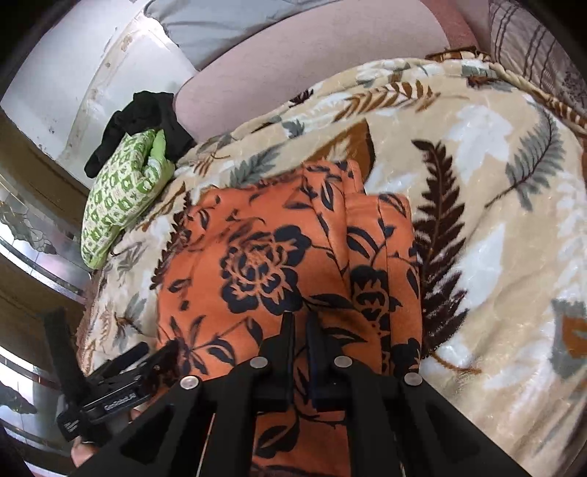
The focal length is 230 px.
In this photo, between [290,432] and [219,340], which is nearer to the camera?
[290,432]

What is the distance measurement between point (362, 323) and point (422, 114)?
0.849 feet

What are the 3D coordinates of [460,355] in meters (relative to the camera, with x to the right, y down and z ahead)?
(0.105, 0.063, 0.107)

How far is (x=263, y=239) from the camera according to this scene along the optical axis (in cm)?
16.4

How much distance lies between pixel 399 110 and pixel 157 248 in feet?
1.57

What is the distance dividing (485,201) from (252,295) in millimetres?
202

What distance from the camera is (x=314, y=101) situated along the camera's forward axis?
1.071 feet

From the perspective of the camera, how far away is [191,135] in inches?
17.42

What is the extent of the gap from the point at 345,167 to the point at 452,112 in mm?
167

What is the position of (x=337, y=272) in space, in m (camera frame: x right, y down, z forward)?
(0.023, 0.008, 0.132)

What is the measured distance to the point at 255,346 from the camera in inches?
4.90

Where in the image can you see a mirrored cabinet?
(33,235)

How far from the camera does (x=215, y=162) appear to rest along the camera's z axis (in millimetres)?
405

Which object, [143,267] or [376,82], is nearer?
[376,82]

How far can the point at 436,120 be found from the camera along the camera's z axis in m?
0.19

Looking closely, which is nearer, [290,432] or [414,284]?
[290,432]

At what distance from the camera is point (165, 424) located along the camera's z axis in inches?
1.90

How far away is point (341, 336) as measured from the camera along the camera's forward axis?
10.8cm
